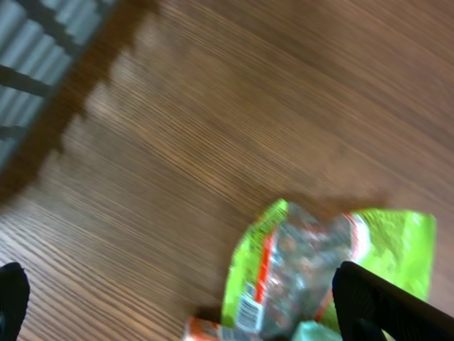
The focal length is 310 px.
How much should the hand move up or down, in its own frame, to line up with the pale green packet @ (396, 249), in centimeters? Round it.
10 down
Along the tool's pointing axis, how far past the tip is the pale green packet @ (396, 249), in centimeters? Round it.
14
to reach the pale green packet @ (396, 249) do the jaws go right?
Yes.
